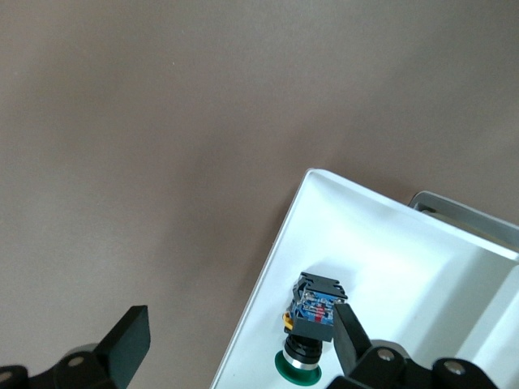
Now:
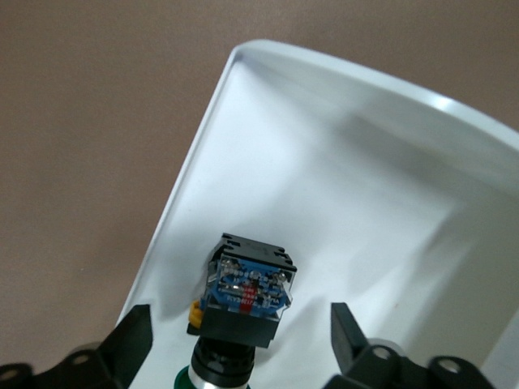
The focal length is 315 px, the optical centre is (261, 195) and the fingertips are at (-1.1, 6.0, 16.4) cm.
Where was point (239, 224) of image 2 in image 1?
[310, 266]
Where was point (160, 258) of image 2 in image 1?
[266, 287]
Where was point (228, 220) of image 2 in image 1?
[304, 265]
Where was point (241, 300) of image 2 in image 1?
[315, 314]
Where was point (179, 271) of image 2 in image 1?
[277, 294]
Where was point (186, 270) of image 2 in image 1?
[281, 294]
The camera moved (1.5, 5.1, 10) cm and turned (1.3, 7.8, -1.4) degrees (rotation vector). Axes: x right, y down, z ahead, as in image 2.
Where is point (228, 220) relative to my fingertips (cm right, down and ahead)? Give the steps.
Match in image 1: (304, 265)
Lens distortion: small
With the camera's turn undone = (304, 265) rotated by (-1.3, -7.8, 1.4) degrees = (259, 272)
Disparity in y = 272 − 220 = 52 px
Pixels from centre = 272 − 195 = 77 px
Depth = (focal length × move down − pixels from centre × move ahead) ÷ disparity = (315 × 5.1 − 77 × 10) ÷ 52 = (1606.5 − 770) ÷ 52 = 836.5 ÷ 52 = 16.1 cm
Right of the camera = (x − centre x) × depth ÷ focal length = (228 − 261) × 16.1 ÷ 315 = -1.7 cm
Down from the camera = (y − centre y) × depth ÷ focal length = (220 − 195) × 16.1 ÷ 315 = 1.3 cm
Offset = (right, down, depth) − fingertips = (-1.7, 1.3, 16.1) − (-1.1, 6.0, 16.4) = (-0.6, -4.7, -0.3) cm
If I closed now, would that point be between the fingertips? no
